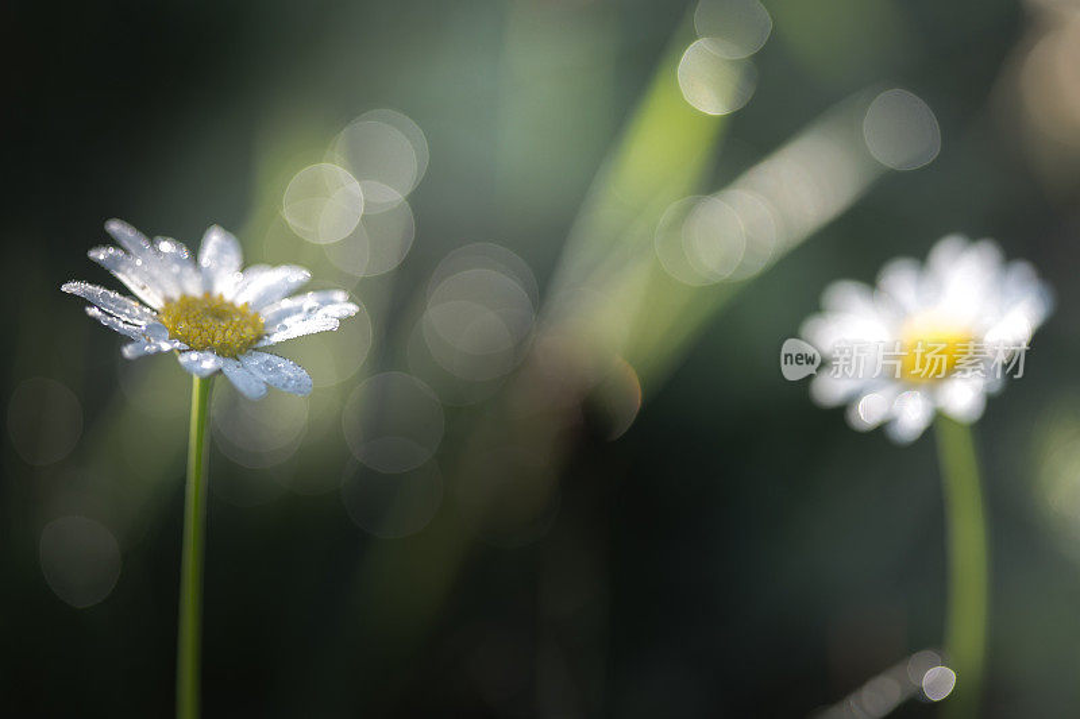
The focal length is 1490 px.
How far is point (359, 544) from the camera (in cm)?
17.1
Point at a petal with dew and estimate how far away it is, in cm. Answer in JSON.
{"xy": [112, 302], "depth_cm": 11.9}
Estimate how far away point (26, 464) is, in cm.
16.8
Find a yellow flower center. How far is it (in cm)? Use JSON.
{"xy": [212, 324], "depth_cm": 12.4}
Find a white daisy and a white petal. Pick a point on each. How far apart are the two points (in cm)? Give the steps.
White daisy: pixel (209, 306), depth ≈ 12.7 cm
White petal: pixel (309, 306), depth ≈ 12.6 cm
Offset in the image plane ≈ 0.9 cm
Depth offset = 12.7 − 12.6 = 0.1 cm
Total distance = √(offset in the image plane² + depth offset²) = √(0.9² + 0.1²) = 0.9 cm
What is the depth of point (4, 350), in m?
0.178
